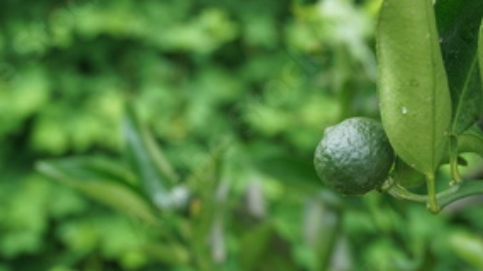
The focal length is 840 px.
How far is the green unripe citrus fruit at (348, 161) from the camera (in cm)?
27.6
